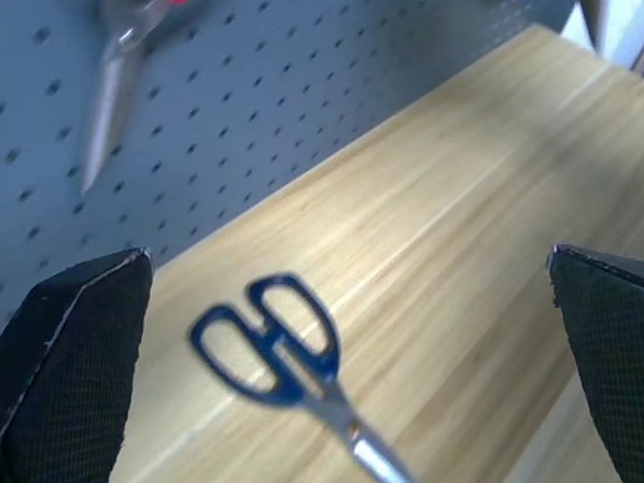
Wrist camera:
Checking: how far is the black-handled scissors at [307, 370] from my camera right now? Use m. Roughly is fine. 0.34 m.
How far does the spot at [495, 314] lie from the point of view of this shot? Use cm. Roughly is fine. 39 cm.
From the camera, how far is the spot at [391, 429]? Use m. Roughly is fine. 0.33 m.
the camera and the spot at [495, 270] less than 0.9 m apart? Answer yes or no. Yes.
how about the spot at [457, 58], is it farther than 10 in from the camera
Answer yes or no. Yes.
